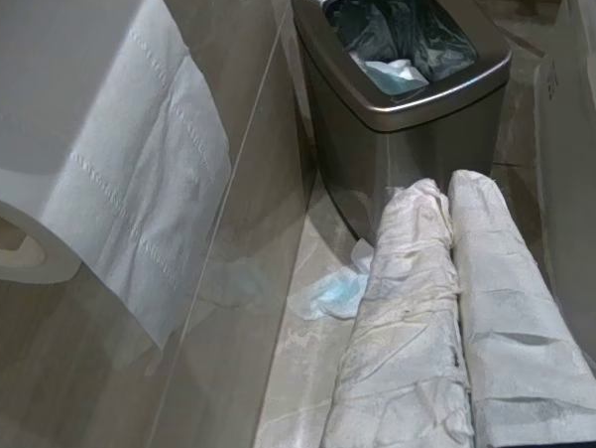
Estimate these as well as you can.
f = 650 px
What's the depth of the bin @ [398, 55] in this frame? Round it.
Roughly 0.78 m from the viewpoint.

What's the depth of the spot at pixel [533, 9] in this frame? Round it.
Roughly 1.03 m from the viewpoint.

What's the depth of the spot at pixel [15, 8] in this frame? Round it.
Roughly 0.23 m from the viewpoint.

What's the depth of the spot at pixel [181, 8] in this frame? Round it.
Roughly 0.48 m from the viewpoint.

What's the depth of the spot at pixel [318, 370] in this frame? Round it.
Roughly 0.81 m from the viewpoint.

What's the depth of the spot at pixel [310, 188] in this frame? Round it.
Roughly 0.92 m from the viewpoint.

